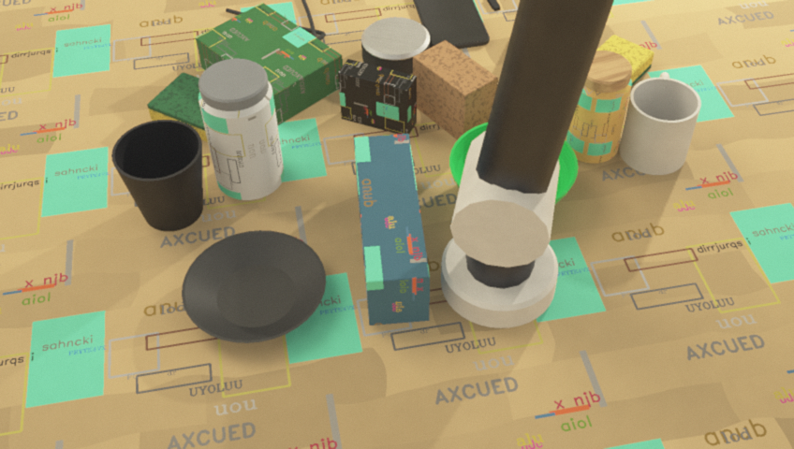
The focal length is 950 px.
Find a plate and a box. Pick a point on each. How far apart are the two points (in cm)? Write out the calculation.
Plate: at (254, 286), depth ≈ 95.4 cm
Box: at (453, 89), depth ≈ 105.2 cm
Gap in the image plane ≈ 29.5 cm
Depth gap = 105.2 − 95.4 = 9.8 cm
Total distance = √(gap in the image plane² + depth gap²) = √(29.5² + 9.8²) = 31.1 cm
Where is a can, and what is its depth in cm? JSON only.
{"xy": [394, 43], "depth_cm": 116.7}
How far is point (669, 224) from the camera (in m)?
1.006
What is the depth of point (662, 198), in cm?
103.2
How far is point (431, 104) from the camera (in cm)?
110.6
